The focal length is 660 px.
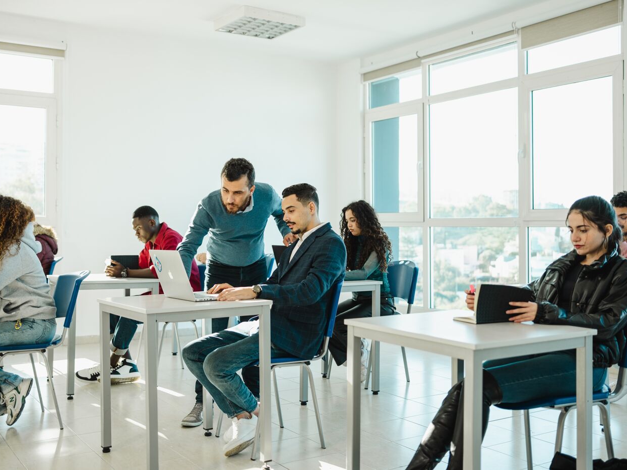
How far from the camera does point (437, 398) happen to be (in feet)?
13.0

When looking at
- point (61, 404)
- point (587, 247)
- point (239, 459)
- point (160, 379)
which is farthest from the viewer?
point (160, 379)

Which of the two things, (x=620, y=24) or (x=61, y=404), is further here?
(x=620, y=24)

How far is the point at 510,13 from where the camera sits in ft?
17.5

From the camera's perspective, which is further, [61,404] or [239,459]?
[61,404]

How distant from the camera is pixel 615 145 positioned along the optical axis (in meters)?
4.66

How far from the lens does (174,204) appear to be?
6234 mm

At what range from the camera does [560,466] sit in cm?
220

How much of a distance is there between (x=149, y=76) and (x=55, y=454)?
4041 millimetres

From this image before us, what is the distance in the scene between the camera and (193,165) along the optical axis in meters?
6.36

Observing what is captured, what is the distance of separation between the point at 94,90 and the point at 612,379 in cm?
480

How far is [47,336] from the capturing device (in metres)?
3.32

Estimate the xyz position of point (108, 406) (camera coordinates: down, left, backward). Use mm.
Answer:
(767, 914, -2958)

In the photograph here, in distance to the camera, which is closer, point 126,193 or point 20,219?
point 20,219

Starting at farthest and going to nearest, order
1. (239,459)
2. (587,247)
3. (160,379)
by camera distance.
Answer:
(160,379)
(239,459)
(587,247)

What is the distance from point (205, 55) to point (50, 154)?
176 cm

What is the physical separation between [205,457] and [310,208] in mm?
1194

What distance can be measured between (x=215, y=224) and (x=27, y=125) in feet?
9.44

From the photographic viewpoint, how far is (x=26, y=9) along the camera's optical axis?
5347 mm

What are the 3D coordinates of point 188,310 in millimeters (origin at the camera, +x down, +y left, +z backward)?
(291, 480, -2551)

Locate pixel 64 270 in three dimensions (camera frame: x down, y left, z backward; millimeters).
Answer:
(305, 2152, -5740)

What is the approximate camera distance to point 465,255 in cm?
590

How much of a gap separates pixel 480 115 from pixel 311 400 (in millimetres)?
3097
